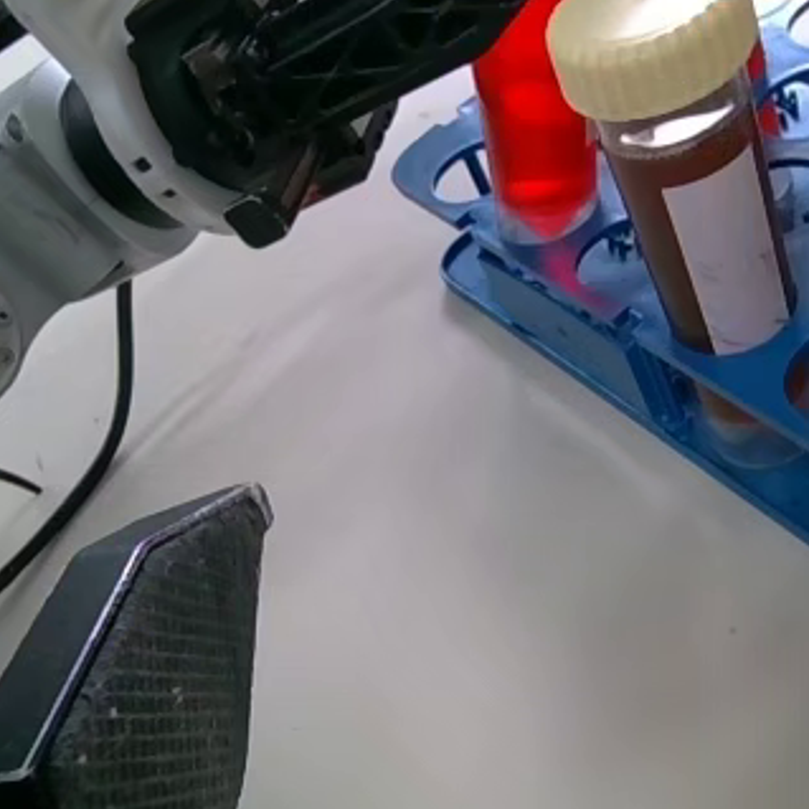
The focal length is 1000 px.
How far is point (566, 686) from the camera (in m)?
0.228
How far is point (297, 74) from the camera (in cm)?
21.9
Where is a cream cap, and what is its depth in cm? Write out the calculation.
Pixel: (653, 36)
Endpoints: (554, 65), (749, 0)
Apparent size = sqrt((749 - 554)**2 + (65 - 0)**2) = 206 px
True size ~ 3.4 cm
Distance = focal length * true size / apparent size = 1000 * 3.4 / 206 = 16.5 cm
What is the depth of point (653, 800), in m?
0.205
